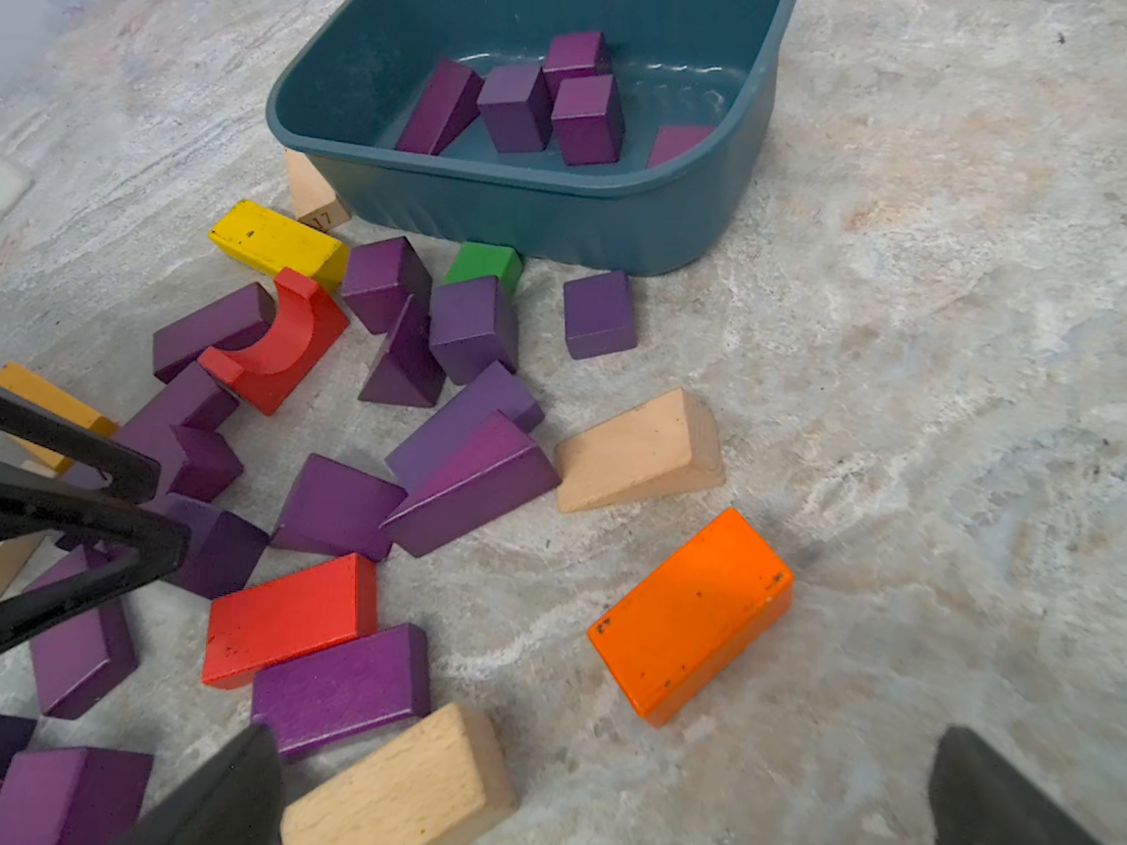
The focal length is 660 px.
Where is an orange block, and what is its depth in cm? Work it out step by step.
Position in the image: (673, 633)
Endpoints: (619, 683), (768, 546)
Span in pixels = sqrt((768 - 619)**2 + (683 - 546)**2) = 202 px
Actual span ~ 6.6 cm
Distance = focal length * actual span / span in pixels = 660 * 6.6 / 202 = 21.6 cm
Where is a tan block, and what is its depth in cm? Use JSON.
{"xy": [424, 796], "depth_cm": 21.1}
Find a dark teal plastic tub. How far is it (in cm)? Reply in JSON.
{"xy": [686, 0], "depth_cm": 34.9}
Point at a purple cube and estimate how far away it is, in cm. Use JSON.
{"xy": [588, 114], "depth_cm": 34.8}
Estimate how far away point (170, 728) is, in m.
0.266
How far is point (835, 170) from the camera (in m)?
0.345
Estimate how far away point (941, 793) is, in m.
0.093
